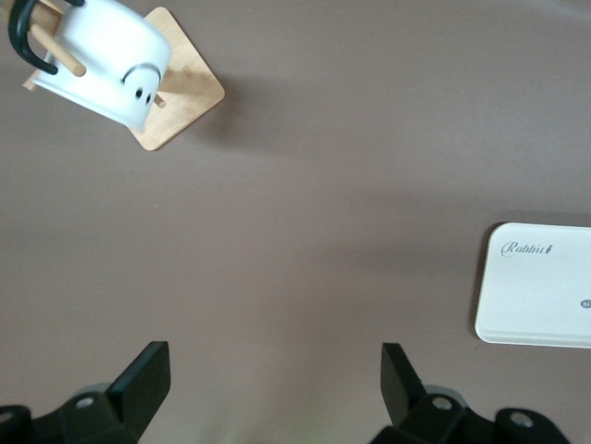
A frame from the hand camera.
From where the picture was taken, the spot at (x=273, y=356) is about 0.655m away.
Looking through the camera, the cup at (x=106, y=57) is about 0.296m away.
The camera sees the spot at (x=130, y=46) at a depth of 0.305m.
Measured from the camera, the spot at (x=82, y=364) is 0.661m away.
